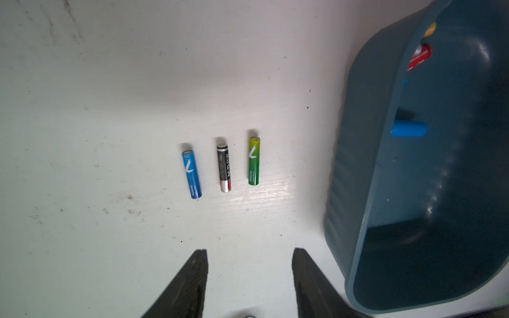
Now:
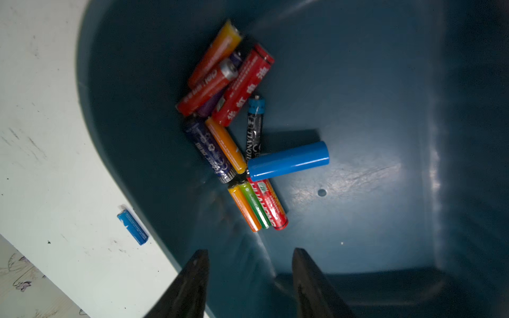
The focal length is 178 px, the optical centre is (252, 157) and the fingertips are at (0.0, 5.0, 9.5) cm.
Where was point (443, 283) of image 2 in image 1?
[425, 226]
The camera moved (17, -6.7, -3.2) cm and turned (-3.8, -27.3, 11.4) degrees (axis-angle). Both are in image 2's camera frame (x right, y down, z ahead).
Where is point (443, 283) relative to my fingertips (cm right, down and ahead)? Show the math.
Same point in image 1: (425, 226)
Lens distortion: small
With the camera's turn undone = (425, 226) rotated by (3.8, 27.3, -11.4) degrees = (802, 197)
Parallax in x = 802 - 443 = 359 px
Pixels from centre = 802 - 252 = 550 px
Depth = (focal length · move right - pixels from centre · move ahead) / parallax = (178 · 17 - 550 · (-3.2)) / 359 = (3026 - (-1760)) / 359 = 4786 / 359 = 13.3 cm
Right of the camera ≈ 14.3 cm
Down from the camera ≈ 8.9 cm
From the fingertips = (right, down, depth) - fingertips = (14.3, 8.9, 13.3) - (0.0, 5.0, 9.5) = (14.3, 3.9, 3.8) cm
Would the fingertips close on that exact spot? no
